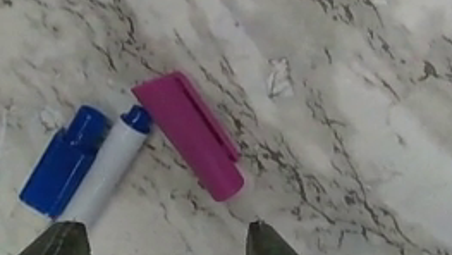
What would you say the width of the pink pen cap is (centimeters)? 1.4cm
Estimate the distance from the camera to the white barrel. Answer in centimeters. Roughly 19.5cm.
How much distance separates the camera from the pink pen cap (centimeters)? Estimated at 19.1cm.
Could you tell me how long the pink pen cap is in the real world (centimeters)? around 4.0cm
